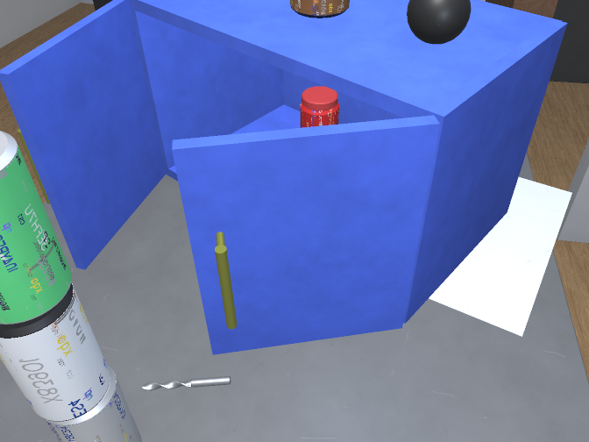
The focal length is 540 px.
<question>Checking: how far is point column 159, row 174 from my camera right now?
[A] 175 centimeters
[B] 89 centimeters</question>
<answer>B</answer>
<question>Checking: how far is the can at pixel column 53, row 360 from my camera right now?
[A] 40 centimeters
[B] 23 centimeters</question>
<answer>A</answer>
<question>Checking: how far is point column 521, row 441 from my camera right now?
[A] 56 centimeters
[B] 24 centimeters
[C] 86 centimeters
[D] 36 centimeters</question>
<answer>A</answer>
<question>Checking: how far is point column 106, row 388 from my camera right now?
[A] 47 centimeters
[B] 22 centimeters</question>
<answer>A</answer>
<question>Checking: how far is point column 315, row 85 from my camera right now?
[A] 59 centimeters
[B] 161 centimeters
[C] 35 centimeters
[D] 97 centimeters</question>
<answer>D</answer>
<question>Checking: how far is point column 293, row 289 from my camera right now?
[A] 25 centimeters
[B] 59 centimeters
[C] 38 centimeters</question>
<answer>B</answer>
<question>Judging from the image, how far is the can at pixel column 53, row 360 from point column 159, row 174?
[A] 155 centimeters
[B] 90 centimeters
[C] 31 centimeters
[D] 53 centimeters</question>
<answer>D</answer>
